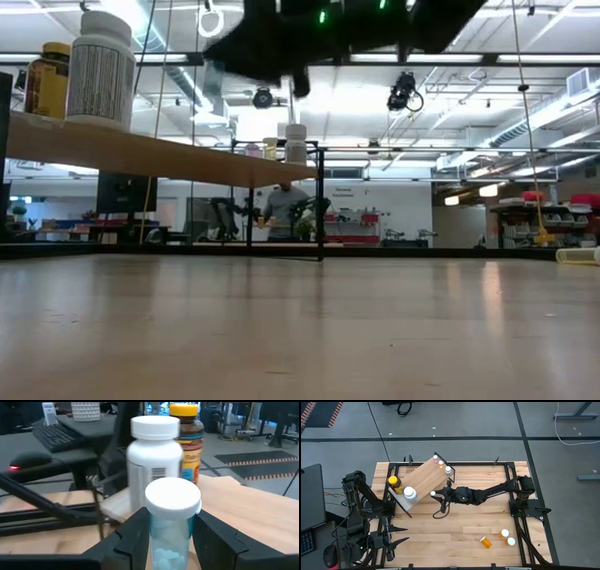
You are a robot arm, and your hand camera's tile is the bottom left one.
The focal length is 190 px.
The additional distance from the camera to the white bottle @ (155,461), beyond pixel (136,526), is 117 mm.
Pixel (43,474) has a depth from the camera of 651 mm.
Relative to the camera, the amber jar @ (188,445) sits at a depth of 296 mm.
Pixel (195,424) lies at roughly 298 mm from the camera.
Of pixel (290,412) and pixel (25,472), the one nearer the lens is pixel (25,472).
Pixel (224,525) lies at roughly 79 mm from the camera.
